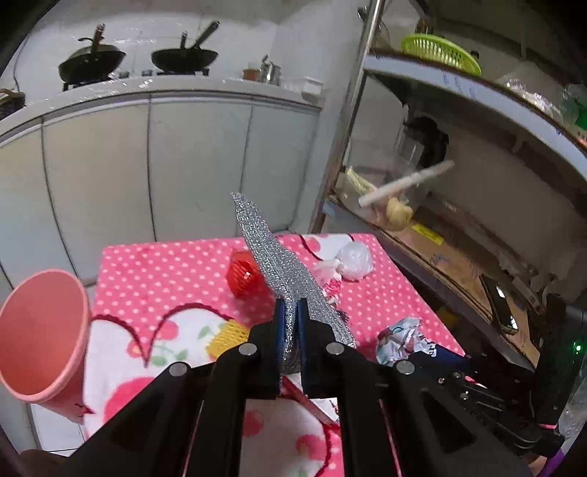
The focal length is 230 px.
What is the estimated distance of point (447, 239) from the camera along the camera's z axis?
0.52 meters

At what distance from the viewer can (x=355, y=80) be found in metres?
0.40

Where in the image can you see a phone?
(500, 308)

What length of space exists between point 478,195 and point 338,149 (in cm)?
52.2

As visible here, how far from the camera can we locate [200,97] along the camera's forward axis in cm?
59.6

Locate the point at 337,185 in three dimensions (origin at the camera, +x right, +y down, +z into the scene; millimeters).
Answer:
(118, -161, 556)

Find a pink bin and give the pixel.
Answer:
(40, 337)

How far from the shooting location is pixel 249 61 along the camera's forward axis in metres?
1.01

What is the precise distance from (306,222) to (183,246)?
3.188ft

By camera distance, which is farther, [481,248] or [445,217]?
[445,217]

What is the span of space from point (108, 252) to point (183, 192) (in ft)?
1.87

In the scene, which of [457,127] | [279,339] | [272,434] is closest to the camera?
[279,339]

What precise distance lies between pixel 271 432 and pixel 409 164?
1.849ft

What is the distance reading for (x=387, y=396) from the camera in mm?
62

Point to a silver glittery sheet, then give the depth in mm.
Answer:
[282, 271], 140 mm

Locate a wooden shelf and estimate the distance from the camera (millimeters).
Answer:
(458, 264), 413 millimeters

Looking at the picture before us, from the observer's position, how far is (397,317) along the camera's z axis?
0.31m

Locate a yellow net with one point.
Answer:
(223,337)

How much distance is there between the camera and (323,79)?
0.86 meters

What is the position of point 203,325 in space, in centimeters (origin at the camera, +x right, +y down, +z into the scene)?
(-10.4, 9.0, 23.9)

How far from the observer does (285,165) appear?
1032 mm

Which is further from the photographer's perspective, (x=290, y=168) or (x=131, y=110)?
(x=290, y=168)
